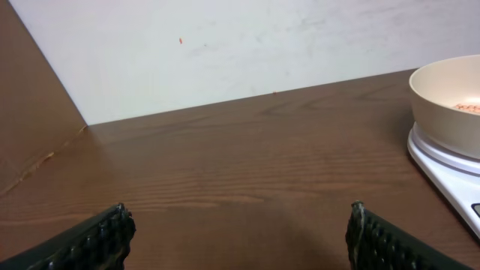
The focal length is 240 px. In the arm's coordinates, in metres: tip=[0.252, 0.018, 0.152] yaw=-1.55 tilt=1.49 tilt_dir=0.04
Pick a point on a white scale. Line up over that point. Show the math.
White scale: pixel (451, 169)
Where the gripper would land: below the picture
Error right in the picture ≈ 0.208 m
Error up in the picture ≈ 0.148 m
Picture right, in the arm's axes = (cos(yaw), sin(yaw)) = (cos(-1.55), sin(-1.55)) = (0.021, -1.000)
Picture up, in the arm's axes = (-sin(yaw), cos(yaw)) = (1.000, 0.021)
Move = error right × picture right + error up × picture up = 0.208 × (0.021, -1.000) + 0.148 × (1.000, 0.021) = (0.152, -0.205) m
New position = tip + move = (0.252, 0.018) + (0.152, -0.205) = (0.404, -0.187) m
Length of the move = √(0.152² + (-0.205)²) = 0.255 m
Lined up already (within 0.02 m)? 0.255 ≥ 0.02, so no
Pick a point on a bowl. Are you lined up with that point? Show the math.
Bowl: pixel (445, 81)
Where the gripper would land: below the picture
Error right in the picture ≈ 0.266 m
Error up in the picture ≈ 0.259 m
Picture right, in the arm's axes = (cos(yaw), sin(yaw)) = (cos(-1.55), sin(-1.55)) = (0.021, -1.000)
Picture up, in the arm's axes = (-sin(yaw), cos(yaw)) = (1.000, 0.021)
Move = error right × picture right + error up × picture up = 0.266 × (0.021, -1.000) + 0.259 × (1.000, 0.021) = (0.265, -0.261) m
New position = tip + move = (0.252, 0.018) + (0.265, -0.261) = (0.517, -0.243) m
Length of the move = √(0.265² + (-0.261)²) = 0.372 m
Lined up (within 0.02 m)? 0.372 ≥ 0.02, so no
